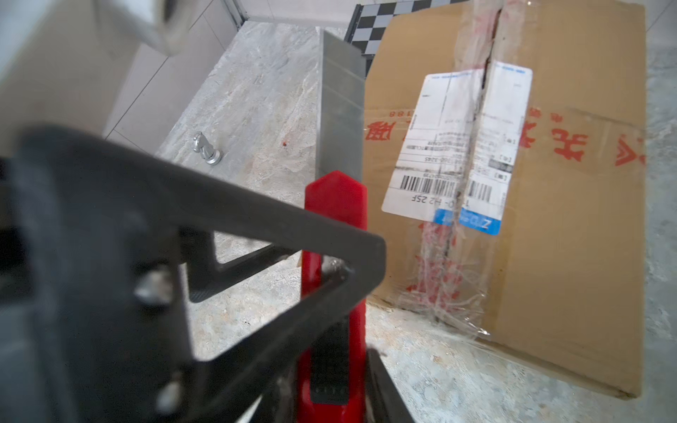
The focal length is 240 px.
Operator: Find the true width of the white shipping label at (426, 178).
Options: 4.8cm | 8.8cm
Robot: 4.8cm
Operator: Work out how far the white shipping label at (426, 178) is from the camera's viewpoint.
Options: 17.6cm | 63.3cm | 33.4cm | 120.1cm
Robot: 17.6cm
